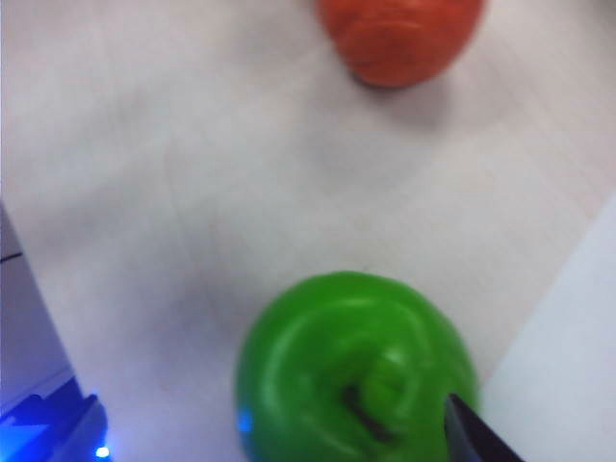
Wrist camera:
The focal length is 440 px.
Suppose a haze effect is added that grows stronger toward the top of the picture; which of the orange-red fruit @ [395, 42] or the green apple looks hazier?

the orange-red fruit

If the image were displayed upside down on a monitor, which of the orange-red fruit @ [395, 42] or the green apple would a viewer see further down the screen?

the orange-red fruit

